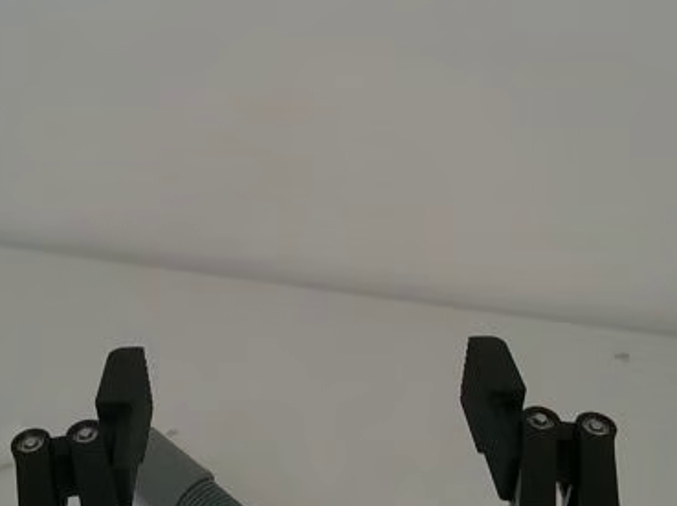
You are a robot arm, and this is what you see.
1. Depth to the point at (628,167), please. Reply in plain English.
The distance between the lens and the point at (628,167) is 47.1 centimetres.
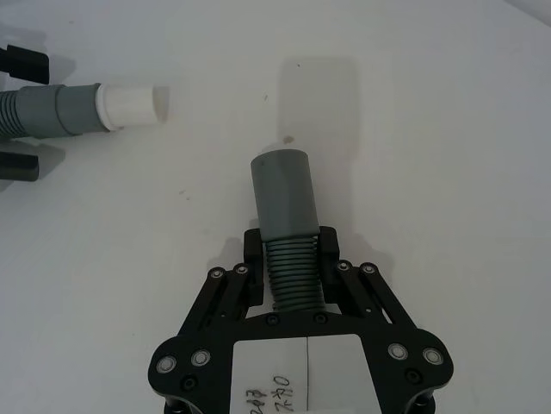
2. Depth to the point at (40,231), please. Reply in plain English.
The distance between the lens and the point at (40,231) is 19.3 centimetres.
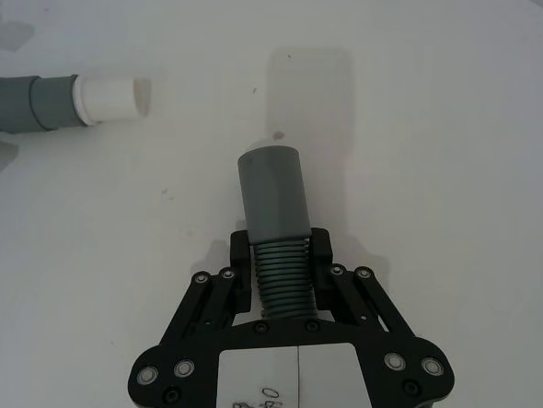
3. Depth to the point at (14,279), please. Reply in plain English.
The distance between the lens and the point at (14,279) is 18.3 centimetres.
